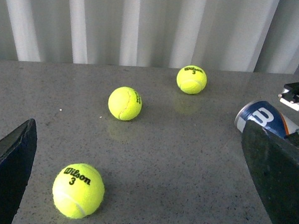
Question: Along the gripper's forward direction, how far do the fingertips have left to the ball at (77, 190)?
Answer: Close to 5 inches.

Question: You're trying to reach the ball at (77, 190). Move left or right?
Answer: Left, no doubt.

